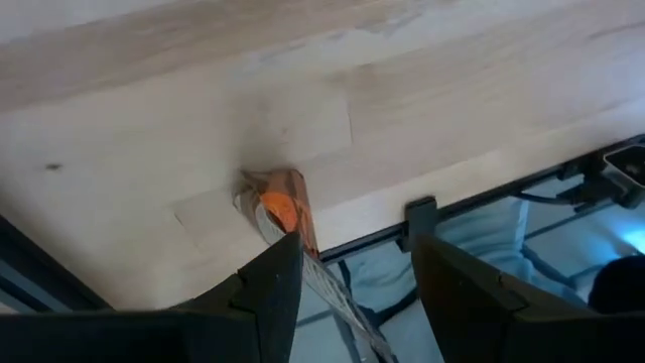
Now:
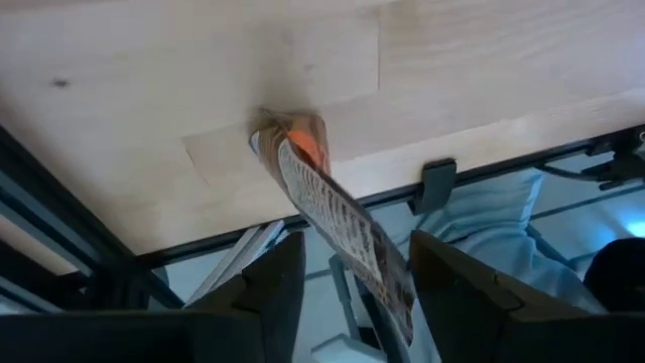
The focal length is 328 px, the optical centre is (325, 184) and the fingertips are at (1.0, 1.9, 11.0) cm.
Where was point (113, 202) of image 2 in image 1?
[104, 270]
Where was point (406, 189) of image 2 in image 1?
[392, 228]
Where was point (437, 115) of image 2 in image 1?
[411, 158]
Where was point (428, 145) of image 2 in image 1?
[407, 186]
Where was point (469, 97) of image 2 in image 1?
[438, 139]
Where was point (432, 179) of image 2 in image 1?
[416, 217]
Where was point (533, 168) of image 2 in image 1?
[511, 197]
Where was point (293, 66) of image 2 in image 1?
[269, 130]
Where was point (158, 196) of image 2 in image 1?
[149, 261]
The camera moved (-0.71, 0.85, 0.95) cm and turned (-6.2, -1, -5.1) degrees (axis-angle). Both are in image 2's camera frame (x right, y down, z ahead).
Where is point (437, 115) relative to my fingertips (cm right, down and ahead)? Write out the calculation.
Match in image 1: (411, 158)
Lens distortion: small
With the camera's turn undone = (411, 158) rotated by (6.2, 1, 5.1) degrees = (422, 130)
Parallax in x = 422 - 437 = -15 px
Pixels from centre = 422 - 325 = 97 px
Depth = (focal length * move right - pixels from centre * move ahead) / parallax = (328 * (-0.71) - 97 * 0.95) / (-15) = (-232.88 - 92.15) / (-15) = -325.03 / (-15) = 21.7 cm
Right of the camera = (x - centre x) * depth / focal length = (437 - 325) * 21.7 / 328 = 7.4 cm
Down from the camera = (y - centre y) * depth / focal length = (115 - 184) * 21.7 / 328 = -4.6 cm
Offset = (right, down, depth) - fingertips = (7.4, -4.6, 21.7) - (1.0, 1.9, 11.0) = (6.4, -6.5, 10.7) cm
Would closing now pinch that exact spot? no
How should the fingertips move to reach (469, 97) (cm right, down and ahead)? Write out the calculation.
Match in image 1: (438, 139)
Lens distortion: small
With the camera's turn undone = (438, 139) rotated by (6.2, 1, 5.1) degrees = (452, 113)
Parallax in x = 452 - 469 = -17 px
Pixels from centre = 452 - 325 = 127 px
Depth = (focal length * move right - pixels from centre * move ahead) / parallax = (328 * (-0.71) - 127 * 0.95) / (-17) = (-232.88 - 120.65) / (-17) = -353.53 / (-17) = 20.8 cm
Right of the camera = (x - centre x) * depth / focal length = (469 - 325) * 20.8 / 328 = 9.1 cm
Down from the camera = (y - centre y) * depth / focal length = (97 - 184) * 20.8 / 328 = -5.5 cm
Offset = (right, down, depth) - fingertips = (9.1, -5.5, 20.8) - (1.0, 1.9, 11.0) = (8.1, -7.4, 9.8) cm
Would closing now pinch that exact spot? no
